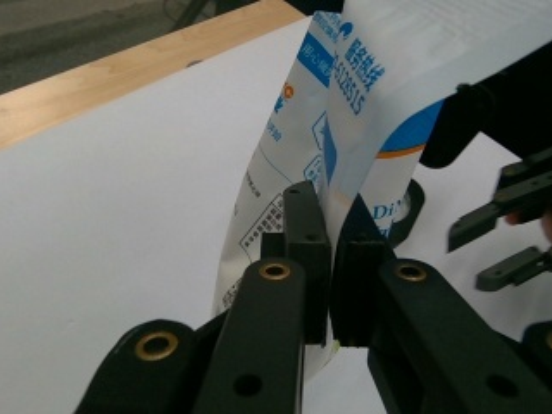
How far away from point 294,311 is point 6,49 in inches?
62.99

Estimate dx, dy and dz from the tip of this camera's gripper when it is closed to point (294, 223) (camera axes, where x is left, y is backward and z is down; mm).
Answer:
(7, 24, -3)

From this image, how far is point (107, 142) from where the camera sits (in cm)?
35.4

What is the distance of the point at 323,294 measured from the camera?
0.082 metres

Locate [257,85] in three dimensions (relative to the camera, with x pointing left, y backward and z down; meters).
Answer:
(0.022, -0.461, -0.150)

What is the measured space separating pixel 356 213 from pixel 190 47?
1.566 ft

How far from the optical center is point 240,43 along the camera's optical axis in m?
0.530

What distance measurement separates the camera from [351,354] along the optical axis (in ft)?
0.970

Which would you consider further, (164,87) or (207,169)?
(164,87)

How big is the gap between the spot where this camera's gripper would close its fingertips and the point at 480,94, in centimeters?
22.5

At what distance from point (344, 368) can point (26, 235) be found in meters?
0.263

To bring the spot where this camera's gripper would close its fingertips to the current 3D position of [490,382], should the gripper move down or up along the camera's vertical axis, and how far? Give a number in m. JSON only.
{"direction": "down", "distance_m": 0.017}

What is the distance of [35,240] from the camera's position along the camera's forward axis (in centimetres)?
28.4

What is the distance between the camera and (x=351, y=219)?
87 mm

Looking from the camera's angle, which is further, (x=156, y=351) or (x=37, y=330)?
(x=37, y=330)

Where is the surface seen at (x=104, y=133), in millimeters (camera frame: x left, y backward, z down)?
(165, -360, -71)

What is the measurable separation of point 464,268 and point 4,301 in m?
0.398

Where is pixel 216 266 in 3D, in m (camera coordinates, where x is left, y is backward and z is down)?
(0.049, -0.310, 0.049)

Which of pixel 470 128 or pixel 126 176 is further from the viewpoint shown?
pixel 126 176

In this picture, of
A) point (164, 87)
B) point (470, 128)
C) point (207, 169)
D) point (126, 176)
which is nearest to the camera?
point (470, 128)

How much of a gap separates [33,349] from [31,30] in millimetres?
1497

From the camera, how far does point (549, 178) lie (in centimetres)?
24.7

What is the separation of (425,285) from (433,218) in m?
0.368

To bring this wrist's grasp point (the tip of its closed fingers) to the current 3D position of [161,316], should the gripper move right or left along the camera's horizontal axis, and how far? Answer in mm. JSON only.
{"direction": "left", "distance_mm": 97}

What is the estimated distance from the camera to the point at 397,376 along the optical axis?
71 millimetres

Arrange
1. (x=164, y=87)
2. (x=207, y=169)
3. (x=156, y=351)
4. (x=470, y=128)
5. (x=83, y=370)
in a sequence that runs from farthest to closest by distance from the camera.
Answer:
(x=164, y=87) → (x=207, y=169) → (x=470, y=128) → (x=83, y=370) → (x=156, y=351)

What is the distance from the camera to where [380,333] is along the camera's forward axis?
0.254ft
